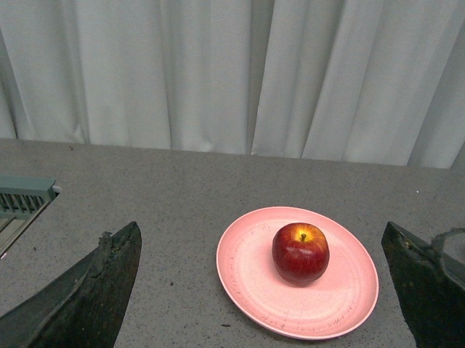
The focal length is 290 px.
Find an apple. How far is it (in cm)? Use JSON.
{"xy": [301, 252], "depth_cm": 36.7}
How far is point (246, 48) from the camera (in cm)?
58.4
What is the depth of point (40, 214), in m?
0.51
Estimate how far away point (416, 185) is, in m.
0.66
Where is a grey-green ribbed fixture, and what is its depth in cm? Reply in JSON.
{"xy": [22, 199], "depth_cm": 58.0}
